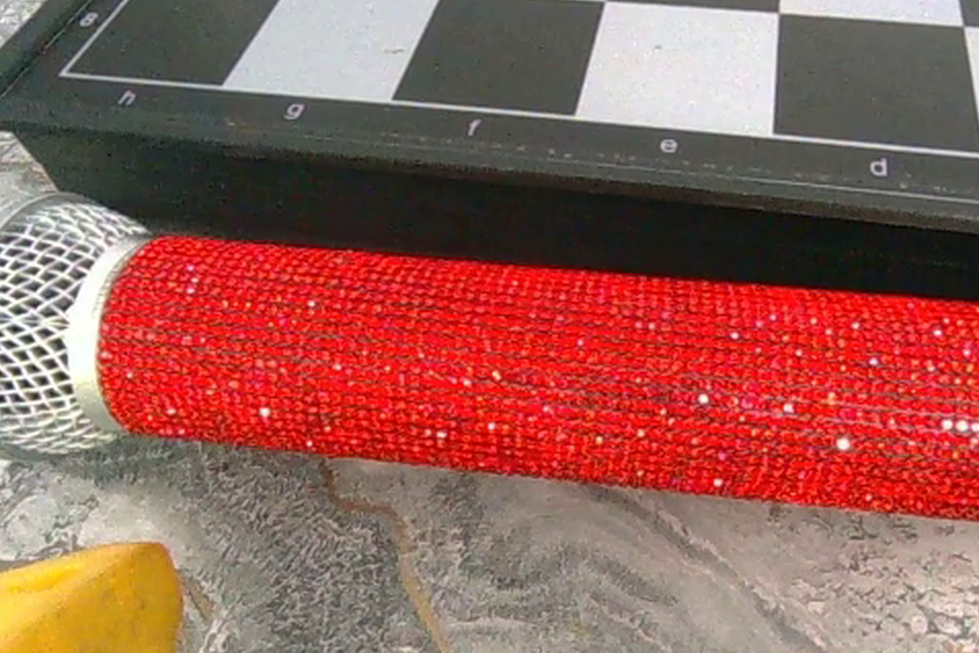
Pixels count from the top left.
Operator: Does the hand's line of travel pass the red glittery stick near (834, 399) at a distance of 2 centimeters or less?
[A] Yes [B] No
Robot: [B]
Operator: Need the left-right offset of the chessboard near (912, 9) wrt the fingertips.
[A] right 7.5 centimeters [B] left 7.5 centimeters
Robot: [A]
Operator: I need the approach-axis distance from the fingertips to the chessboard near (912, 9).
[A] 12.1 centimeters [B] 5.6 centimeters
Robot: [A]
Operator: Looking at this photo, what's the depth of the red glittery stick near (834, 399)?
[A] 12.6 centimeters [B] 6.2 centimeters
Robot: [A]
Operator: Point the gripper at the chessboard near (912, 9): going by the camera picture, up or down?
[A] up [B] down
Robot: [A]
